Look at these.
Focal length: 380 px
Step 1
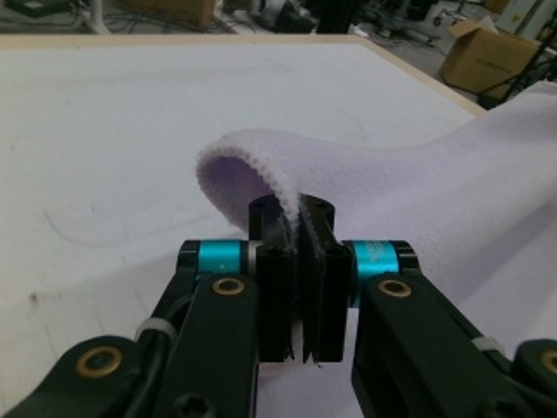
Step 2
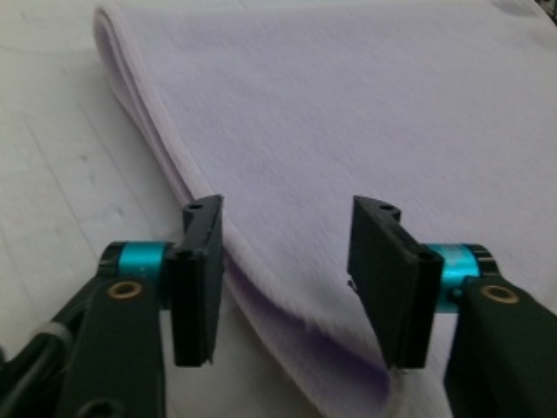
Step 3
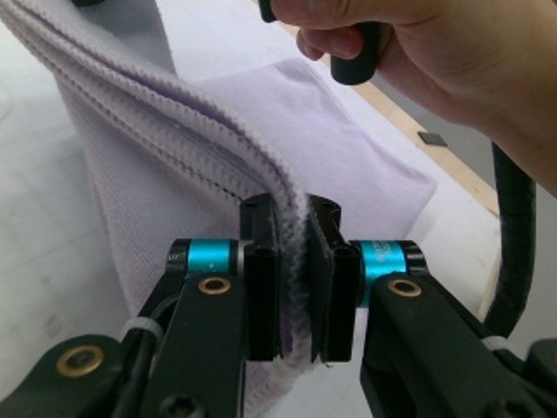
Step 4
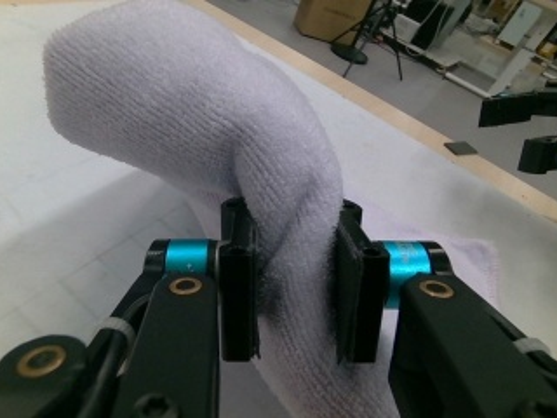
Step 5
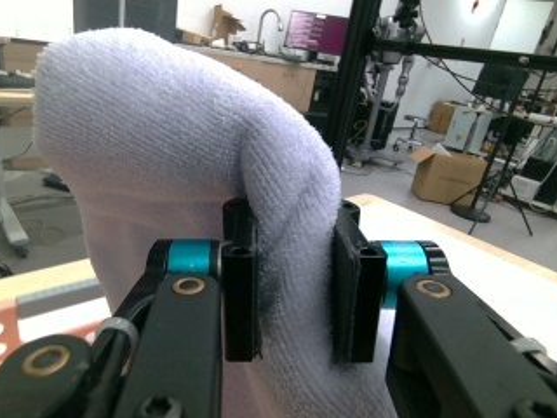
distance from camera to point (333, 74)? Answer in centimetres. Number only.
376
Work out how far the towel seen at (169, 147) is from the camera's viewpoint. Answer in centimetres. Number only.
9
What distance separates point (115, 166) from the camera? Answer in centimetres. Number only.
9
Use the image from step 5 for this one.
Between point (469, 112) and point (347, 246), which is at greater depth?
point (469, 112)
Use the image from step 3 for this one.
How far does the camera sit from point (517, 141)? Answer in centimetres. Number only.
19
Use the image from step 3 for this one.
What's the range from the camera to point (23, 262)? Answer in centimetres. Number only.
16
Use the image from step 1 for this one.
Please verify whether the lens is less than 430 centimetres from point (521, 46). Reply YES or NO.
YES
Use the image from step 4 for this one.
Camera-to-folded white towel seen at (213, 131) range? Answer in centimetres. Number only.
9
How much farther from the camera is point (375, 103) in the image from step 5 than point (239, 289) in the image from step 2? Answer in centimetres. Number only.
368
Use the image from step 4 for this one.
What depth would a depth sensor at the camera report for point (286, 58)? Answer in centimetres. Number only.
47
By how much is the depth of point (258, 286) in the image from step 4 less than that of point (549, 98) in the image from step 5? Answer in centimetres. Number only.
411
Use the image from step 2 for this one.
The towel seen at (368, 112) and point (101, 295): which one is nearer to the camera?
point (101, 295)
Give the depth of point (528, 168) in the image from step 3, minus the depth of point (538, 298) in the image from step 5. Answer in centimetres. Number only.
-38
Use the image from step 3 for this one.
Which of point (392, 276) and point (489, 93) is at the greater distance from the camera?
point (489, 93)
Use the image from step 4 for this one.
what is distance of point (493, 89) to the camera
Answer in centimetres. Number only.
312
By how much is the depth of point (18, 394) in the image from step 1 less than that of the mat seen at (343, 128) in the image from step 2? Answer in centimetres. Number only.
5
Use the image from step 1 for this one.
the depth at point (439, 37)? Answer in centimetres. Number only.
331
